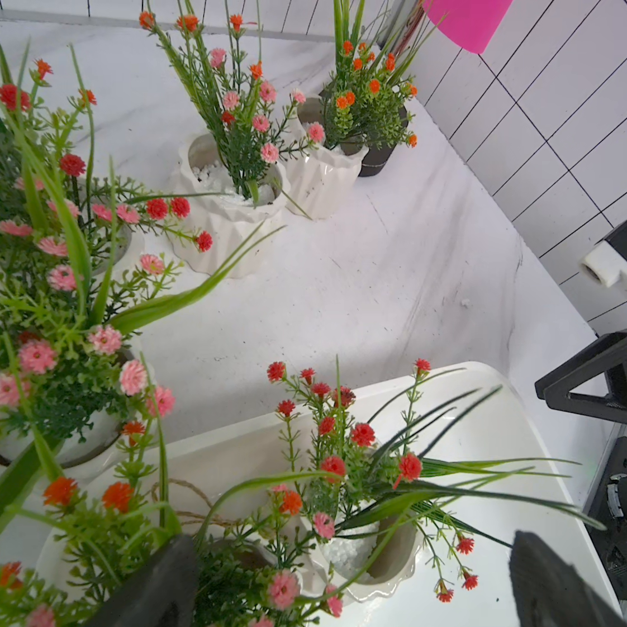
Is the potted gypsophila at <228, 161> currently positioned left of the claw? Write 1 for yes and 0 for no. 1
Should the gripper move right or left so that it ends up closer to the pot at <221, 215>? left
